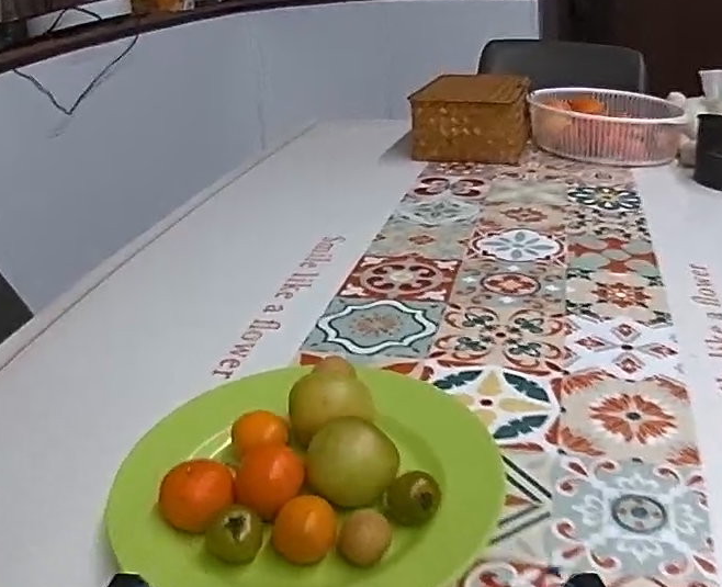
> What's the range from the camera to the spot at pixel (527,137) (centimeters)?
103.7 cm
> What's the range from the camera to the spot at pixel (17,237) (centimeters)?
119.3 cm
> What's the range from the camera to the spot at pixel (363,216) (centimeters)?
78.2 cm
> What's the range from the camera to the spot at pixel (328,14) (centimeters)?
198.9 cm
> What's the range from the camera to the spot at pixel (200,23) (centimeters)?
175.6 cm
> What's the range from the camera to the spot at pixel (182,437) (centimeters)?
40.5 cm
